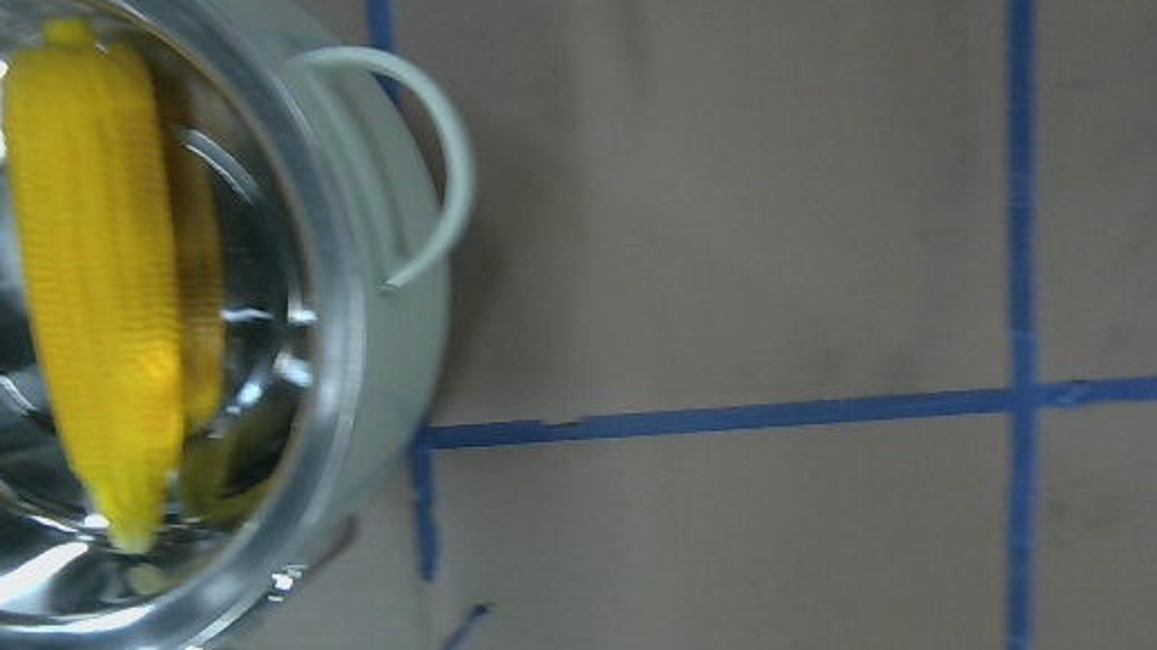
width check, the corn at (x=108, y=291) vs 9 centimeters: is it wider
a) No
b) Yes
a
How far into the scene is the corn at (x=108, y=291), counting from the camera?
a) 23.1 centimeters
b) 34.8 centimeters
b
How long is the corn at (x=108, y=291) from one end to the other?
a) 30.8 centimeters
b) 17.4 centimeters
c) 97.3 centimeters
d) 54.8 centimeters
b
